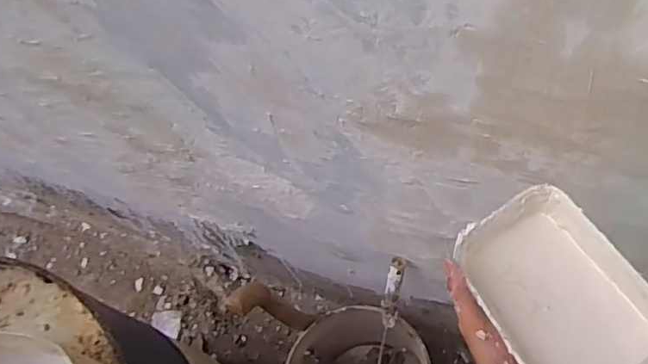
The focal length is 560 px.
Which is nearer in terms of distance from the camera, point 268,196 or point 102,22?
point 102,22

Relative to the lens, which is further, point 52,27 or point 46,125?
point 46,125

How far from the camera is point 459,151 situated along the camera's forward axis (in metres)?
0.68

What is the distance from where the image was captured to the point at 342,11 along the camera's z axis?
0.54m

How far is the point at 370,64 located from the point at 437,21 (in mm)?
107

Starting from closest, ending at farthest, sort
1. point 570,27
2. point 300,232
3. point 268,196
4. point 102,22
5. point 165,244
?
point 570,27
point 102,22
point 268,196
point 300,232
point 165,244

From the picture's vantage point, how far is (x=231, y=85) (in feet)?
2.51

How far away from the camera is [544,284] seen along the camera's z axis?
46.7cm

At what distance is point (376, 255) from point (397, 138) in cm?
49.4

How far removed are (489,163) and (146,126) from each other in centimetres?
59.9

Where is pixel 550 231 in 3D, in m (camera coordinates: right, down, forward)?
(0.203, 0.045, 0.479)

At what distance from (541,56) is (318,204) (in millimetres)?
594

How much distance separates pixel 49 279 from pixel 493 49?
0.66 m

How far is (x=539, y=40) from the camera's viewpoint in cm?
47.1

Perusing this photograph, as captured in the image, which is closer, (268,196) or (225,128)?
(225,128)

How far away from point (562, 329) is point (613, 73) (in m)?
0.23

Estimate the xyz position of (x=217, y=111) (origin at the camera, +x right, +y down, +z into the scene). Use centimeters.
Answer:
(-14.6, -10.1, 84.8)

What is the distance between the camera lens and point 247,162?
0.98 metres

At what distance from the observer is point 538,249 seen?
479mm

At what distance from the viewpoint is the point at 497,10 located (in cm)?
46.1

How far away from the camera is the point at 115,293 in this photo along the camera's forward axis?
1862 millimetres

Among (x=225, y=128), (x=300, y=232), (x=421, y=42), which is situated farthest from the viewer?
(x=300, y=232)

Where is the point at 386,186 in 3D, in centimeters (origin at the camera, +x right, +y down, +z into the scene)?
(9.9, 0.7, 85.2)
